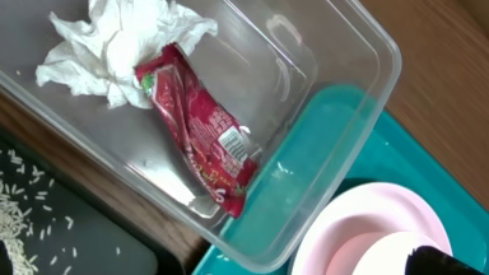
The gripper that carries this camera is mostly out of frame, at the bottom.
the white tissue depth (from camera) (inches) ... 10.9
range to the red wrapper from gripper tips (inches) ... 8.5
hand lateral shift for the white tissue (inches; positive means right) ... -1.9
